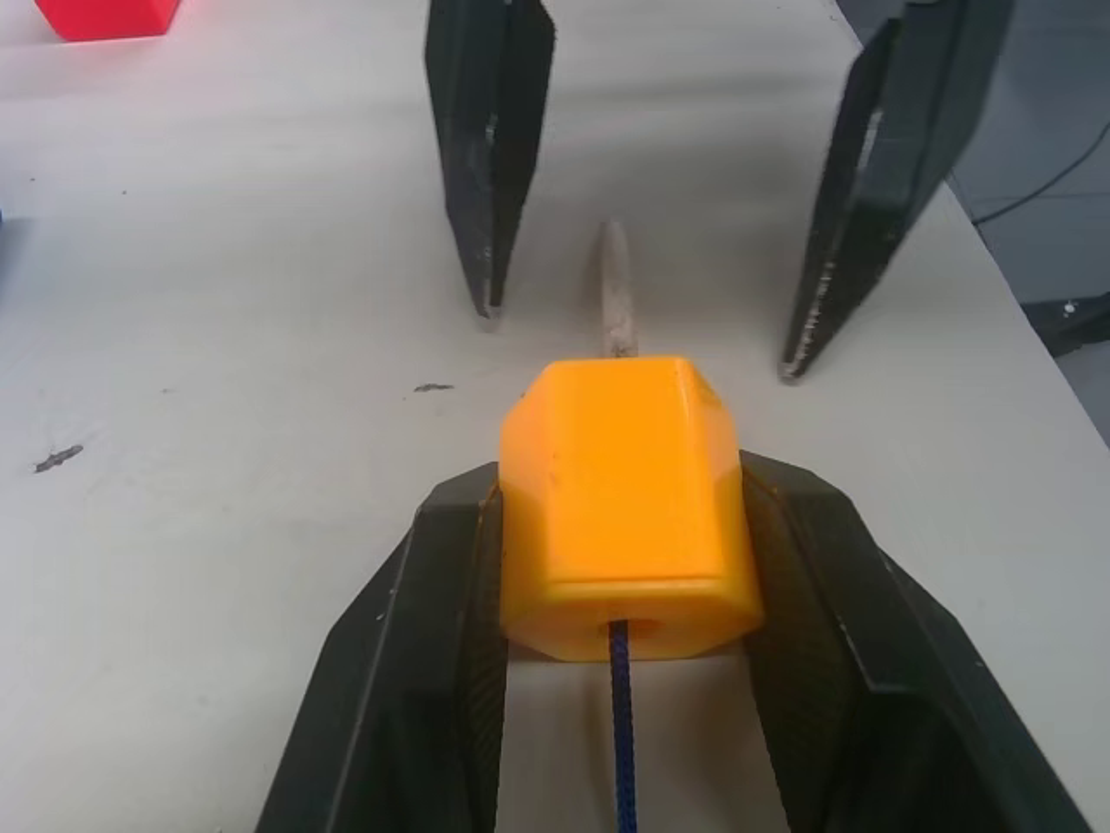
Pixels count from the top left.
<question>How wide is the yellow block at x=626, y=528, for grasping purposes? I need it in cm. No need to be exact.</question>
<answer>Somewhere near 3 centimeters.</answer>
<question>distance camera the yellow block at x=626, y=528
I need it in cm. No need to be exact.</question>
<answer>Close to 7 centimeters.</answer>
